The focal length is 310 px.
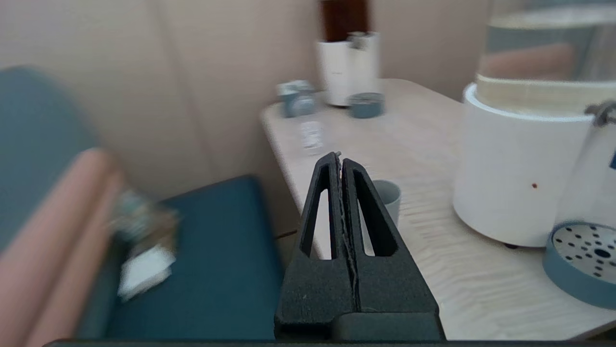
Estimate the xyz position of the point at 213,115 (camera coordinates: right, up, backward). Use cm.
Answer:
(-42.4, 27.7, -139.0)

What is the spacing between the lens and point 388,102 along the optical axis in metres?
1.22

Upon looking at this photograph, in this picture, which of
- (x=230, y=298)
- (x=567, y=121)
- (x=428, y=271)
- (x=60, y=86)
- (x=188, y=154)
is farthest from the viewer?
(x=188, y=154)

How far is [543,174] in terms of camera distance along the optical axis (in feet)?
1.47

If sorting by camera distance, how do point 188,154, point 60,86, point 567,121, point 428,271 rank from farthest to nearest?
1. point 188,154
2. point 60,86
3. point 428,271
4. point 567,121

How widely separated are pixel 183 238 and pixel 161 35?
770mm

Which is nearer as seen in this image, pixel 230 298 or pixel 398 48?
pixel 230 298

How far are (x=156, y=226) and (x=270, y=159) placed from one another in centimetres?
64.2

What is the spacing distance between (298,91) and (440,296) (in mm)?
946

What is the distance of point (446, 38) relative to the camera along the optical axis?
1562 mm

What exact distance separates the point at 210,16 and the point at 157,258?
35.80 inches

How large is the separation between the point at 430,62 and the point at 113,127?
150.0 cm

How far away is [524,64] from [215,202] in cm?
120.0

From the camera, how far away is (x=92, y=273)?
836 mm

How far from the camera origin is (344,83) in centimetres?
118.7

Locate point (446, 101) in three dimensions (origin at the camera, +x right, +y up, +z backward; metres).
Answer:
(0.489, 0.275, -1.128)

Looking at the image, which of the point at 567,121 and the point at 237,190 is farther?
the point at 237,190

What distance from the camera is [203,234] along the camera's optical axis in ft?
3.90

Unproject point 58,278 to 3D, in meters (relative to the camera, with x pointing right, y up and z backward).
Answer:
(-0.583, -0.231, -0.728)

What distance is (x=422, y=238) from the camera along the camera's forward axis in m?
0.59

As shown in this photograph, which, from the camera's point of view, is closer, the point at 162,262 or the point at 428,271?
the point at 428,271

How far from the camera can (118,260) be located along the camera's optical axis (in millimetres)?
1066

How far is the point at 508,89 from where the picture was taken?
0.44m
